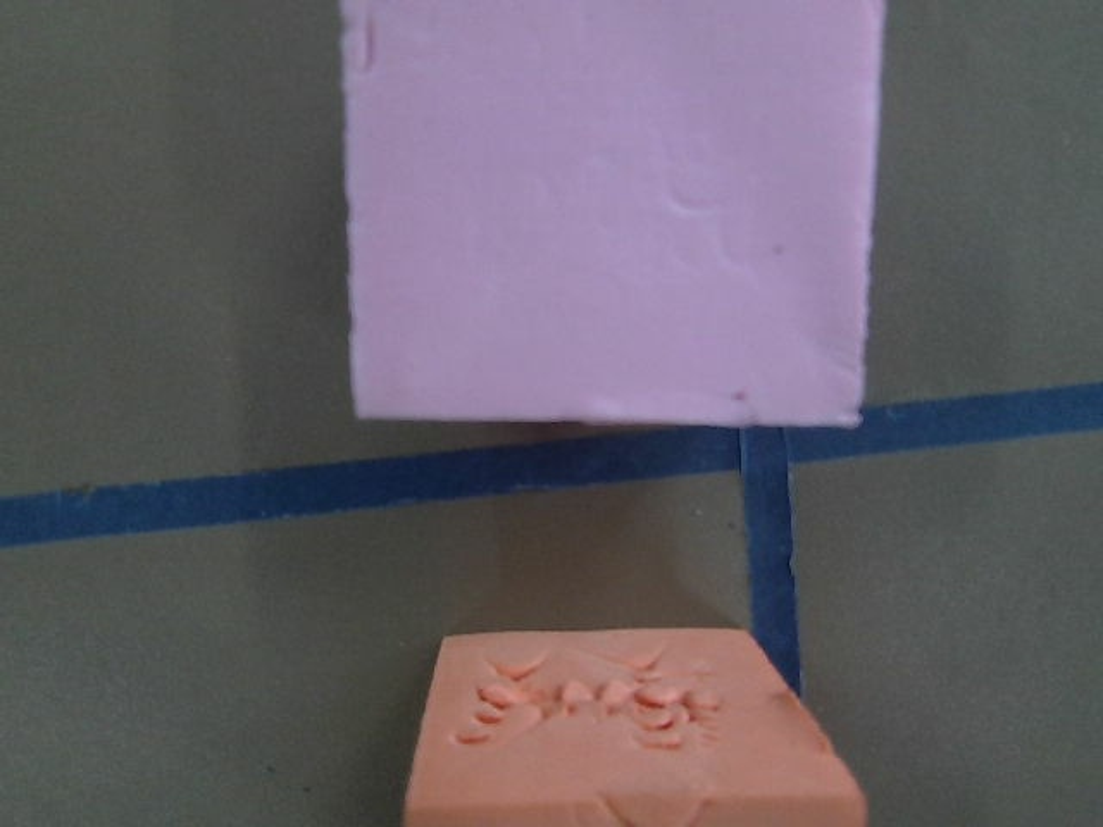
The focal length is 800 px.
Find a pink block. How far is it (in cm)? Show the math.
Location: (602, 205)
Endpoints: (350, 212), (871, 212)
Size in the image = 871 - 350 = 521 px
True size ~ 6.1 cm
Depth = focal length * true size / size in the image = 800 * 6.1 / 521 = 9.4 cm
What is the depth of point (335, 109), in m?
0.145
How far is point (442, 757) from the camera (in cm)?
11.7
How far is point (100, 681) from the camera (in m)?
0.158
